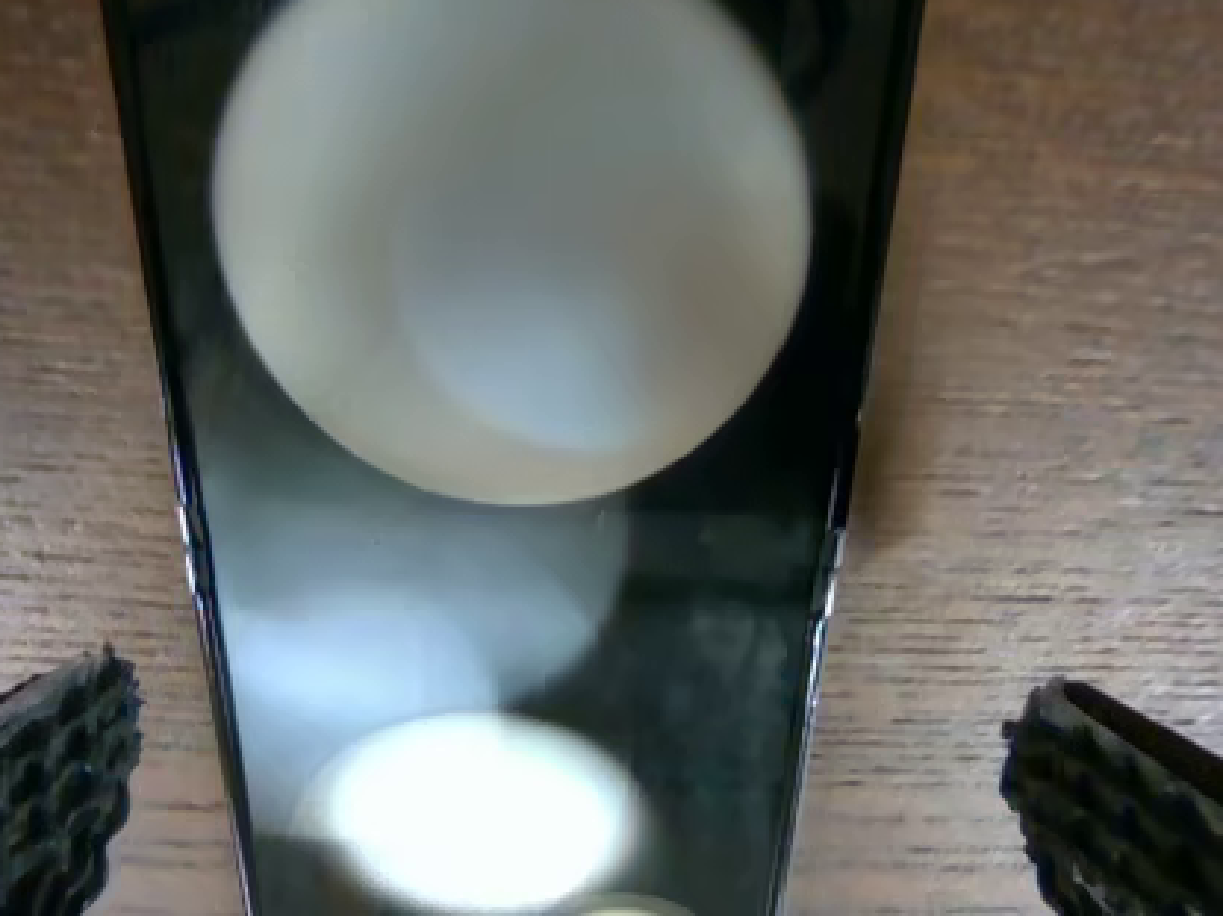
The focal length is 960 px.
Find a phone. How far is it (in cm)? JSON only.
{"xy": [582, 634], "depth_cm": 11.3}
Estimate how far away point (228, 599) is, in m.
0.114
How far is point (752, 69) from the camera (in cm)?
9.0
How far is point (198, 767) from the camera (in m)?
0.126
